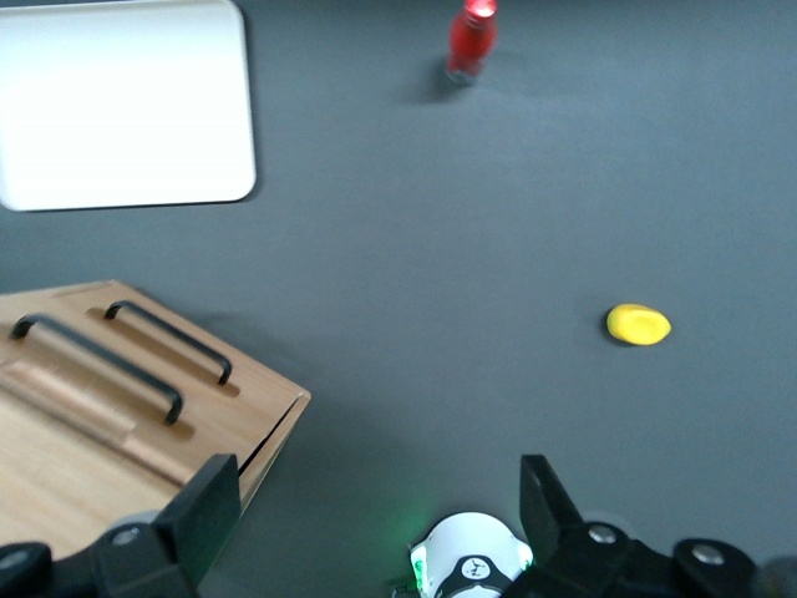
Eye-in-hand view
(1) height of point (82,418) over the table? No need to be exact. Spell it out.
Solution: Three hundred forty-five millimetres
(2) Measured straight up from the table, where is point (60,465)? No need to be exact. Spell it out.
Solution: Three hundred eighty-six millimetres
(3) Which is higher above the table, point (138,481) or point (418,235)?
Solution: Point (138,481)
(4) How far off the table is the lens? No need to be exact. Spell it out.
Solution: Six hundred ninety-two millimetres
